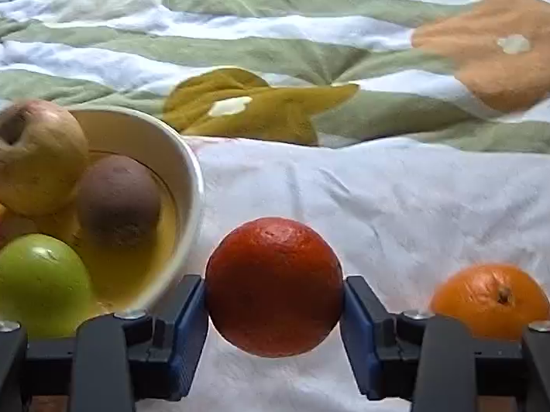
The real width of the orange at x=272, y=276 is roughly 31 mm.
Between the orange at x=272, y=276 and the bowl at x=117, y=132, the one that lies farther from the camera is the bowl.
